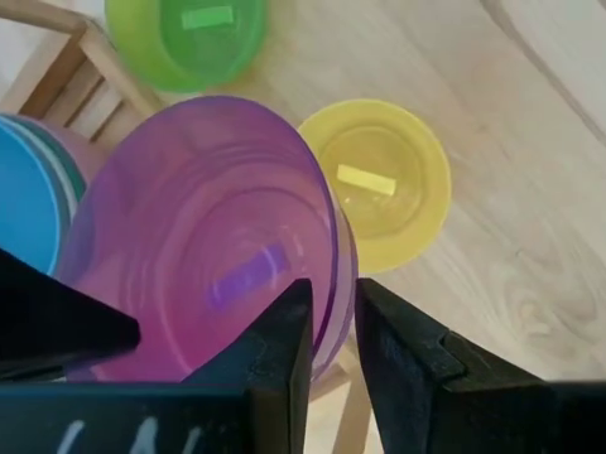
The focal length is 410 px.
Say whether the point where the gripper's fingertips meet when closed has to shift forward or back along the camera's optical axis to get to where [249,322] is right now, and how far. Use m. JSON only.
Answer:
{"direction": "forward", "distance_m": 0.053}

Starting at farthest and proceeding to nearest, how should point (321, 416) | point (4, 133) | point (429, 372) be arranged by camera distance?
point (321, 416)
point (4, 133)
point (429, 372)

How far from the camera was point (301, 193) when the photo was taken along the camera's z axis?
15.6cm

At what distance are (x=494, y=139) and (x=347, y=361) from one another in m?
0.207

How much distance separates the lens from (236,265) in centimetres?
16.8

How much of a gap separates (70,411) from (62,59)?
0.392m

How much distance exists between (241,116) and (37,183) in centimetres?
24.0

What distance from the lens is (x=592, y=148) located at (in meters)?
0.272

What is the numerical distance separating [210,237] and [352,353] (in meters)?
0.211

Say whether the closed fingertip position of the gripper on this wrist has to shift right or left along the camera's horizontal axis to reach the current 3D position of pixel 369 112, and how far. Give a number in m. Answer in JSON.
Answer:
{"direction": "right", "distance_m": 0.036}

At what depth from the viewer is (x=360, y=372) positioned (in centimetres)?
33.5

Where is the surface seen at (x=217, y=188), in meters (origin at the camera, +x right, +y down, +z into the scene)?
(-0.035, -0.016, 0.168)

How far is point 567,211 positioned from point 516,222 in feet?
0.108

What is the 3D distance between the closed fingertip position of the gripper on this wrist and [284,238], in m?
0.056

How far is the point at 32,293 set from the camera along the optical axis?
13.6 cm

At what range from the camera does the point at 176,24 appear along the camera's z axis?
32.7 centimetres

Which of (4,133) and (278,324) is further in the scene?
(4,133)

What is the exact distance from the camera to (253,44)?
310 millimetres

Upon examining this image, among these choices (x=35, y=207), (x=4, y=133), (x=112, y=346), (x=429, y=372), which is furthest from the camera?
(x=35, y=207)

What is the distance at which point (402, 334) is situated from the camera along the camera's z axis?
73mm

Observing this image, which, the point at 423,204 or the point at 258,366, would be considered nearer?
the point at 258,366

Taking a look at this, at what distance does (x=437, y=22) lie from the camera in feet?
0.915

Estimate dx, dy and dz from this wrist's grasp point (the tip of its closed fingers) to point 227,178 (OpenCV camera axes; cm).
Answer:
(-4.0, -4.0, 5.6)

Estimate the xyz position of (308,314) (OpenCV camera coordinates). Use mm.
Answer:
(1, 18, 83)

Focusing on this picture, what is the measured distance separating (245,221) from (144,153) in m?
0.047

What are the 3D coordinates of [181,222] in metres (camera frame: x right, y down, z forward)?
(-0.052, -0.002, 0.174)

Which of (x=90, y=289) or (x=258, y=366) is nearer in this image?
(x=258, y=366)
